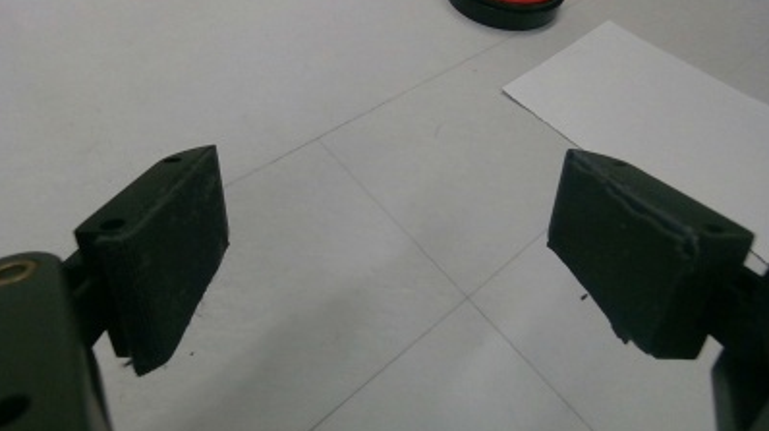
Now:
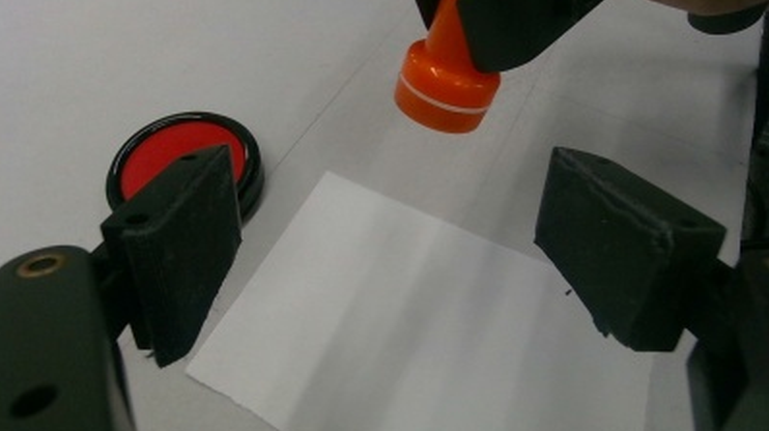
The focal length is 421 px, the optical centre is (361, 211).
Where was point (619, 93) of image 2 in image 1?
out of view
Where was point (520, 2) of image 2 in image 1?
out of view
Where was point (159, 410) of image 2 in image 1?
[480, 104]
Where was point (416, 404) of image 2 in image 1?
[673, 161]
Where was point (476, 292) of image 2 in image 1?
[727, 120]
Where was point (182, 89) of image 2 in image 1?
out of view
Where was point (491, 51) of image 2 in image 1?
moved
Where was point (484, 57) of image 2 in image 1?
moved
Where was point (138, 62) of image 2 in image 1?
out of view
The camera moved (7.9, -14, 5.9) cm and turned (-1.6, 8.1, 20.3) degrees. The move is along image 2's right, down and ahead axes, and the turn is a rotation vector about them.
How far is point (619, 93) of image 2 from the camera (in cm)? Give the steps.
Match in image 1: out of view, so can't triangulate
Depth by eye ≈ 23.0 cm
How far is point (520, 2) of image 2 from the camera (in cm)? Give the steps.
Match in image 1: out of view, so can't triangulate
Depth by eye ≈ 8.4 cm
